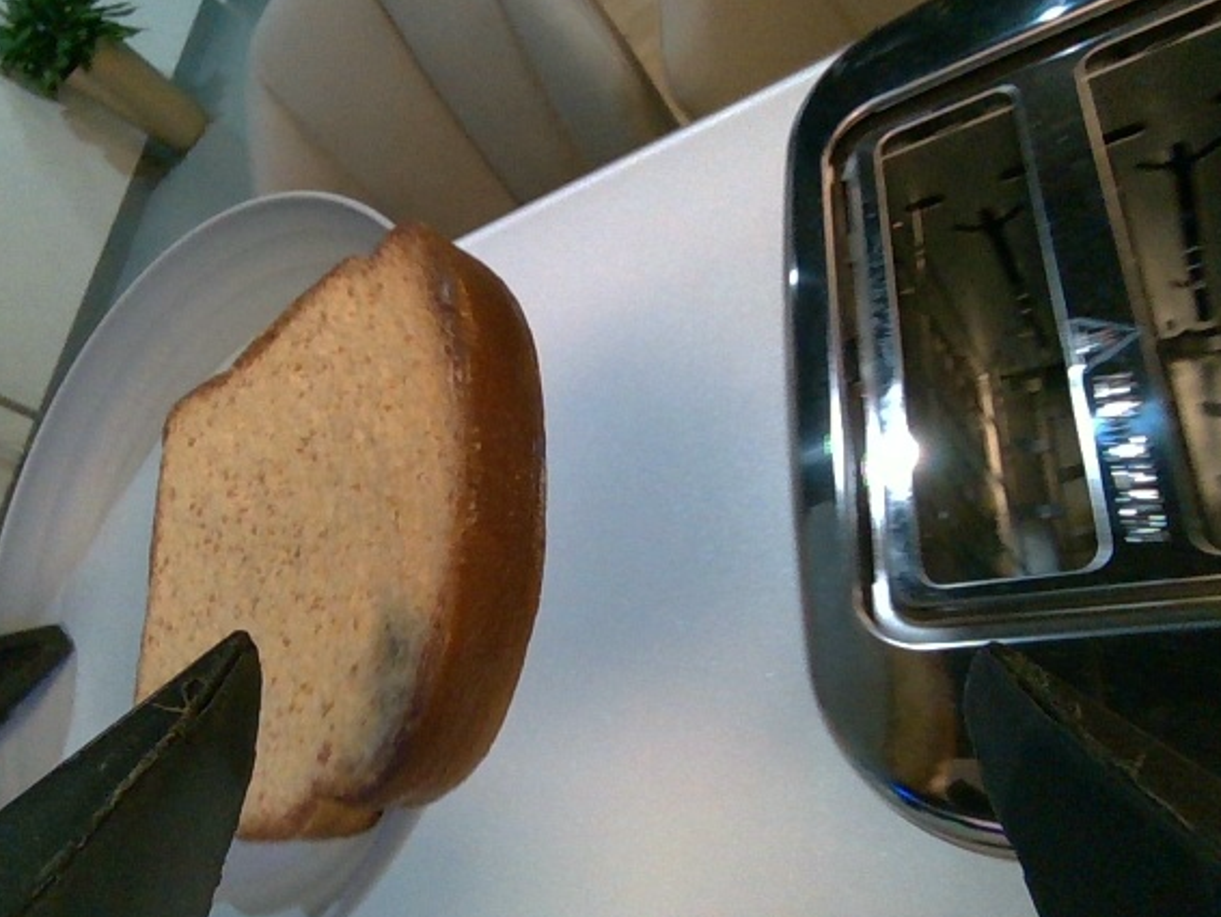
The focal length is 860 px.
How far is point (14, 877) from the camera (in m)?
0.064
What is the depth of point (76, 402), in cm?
28.0
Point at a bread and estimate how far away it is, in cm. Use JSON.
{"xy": [352, 486], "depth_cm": 15.2}
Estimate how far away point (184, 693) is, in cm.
8.6
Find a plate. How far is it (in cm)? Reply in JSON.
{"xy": [70, 568], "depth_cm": 27.7}
